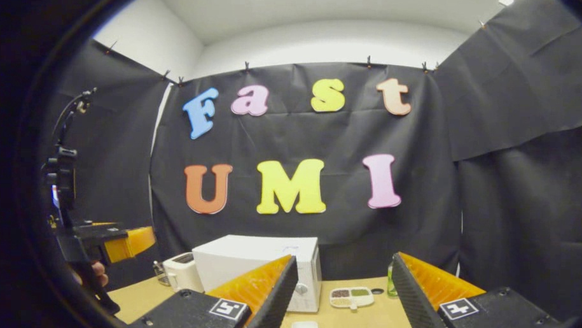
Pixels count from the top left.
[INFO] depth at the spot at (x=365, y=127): 37 inches.
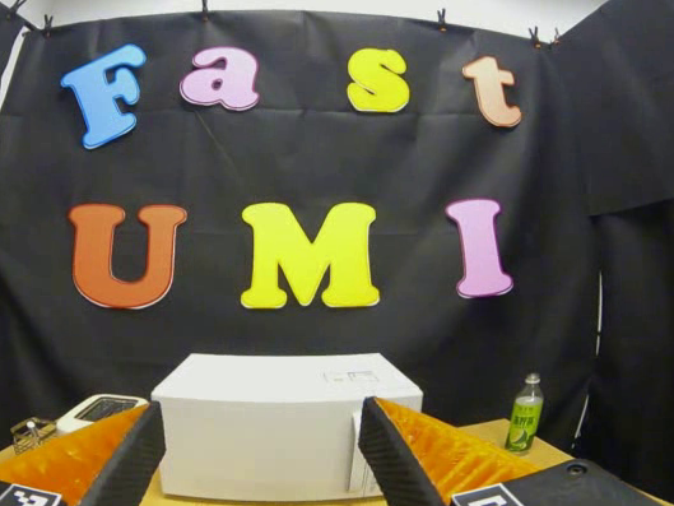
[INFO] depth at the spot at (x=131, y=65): 39 inches.
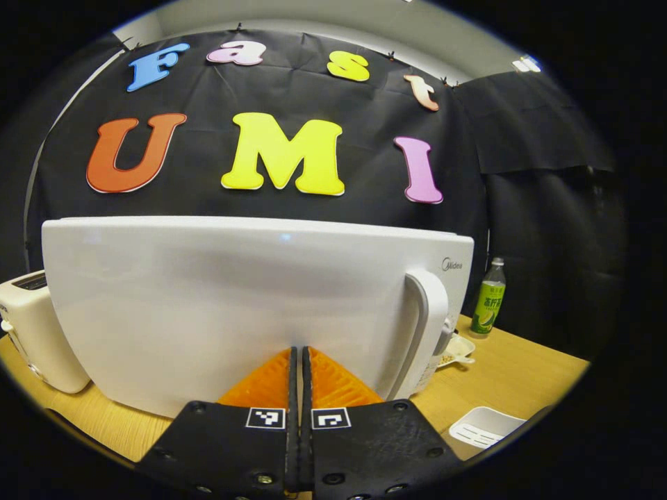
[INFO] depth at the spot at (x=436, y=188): 30 inches.
